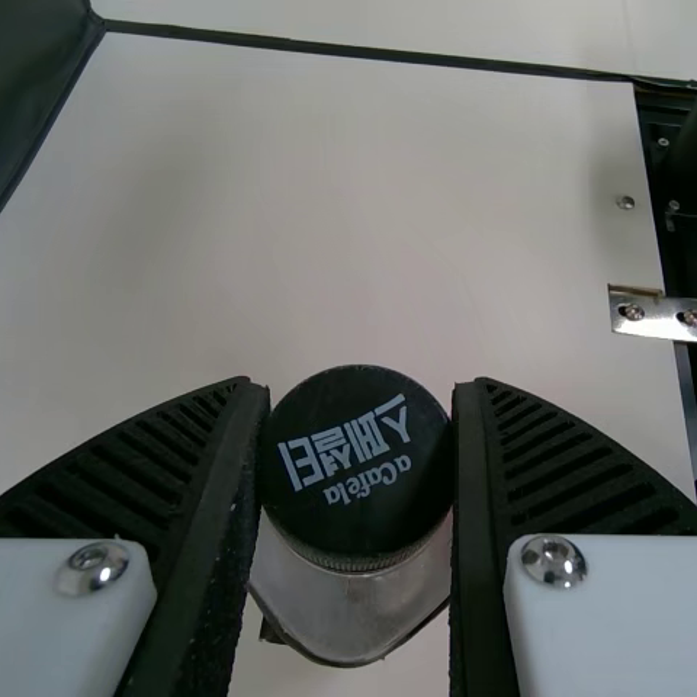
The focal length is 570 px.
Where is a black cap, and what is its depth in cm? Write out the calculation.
Position in the image: (357, 442)
Edges: (355, 366), (355, 569)
Span in the image = 569 - 366 = 203 px
Real span ≈ 4.0 cm
Depth = focal length * real span / span in the image = 570 * 4.0 / 203 = 11.2 cm
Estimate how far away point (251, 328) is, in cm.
35.5
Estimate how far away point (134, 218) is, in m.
0.393
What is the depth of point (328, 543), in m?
0.105
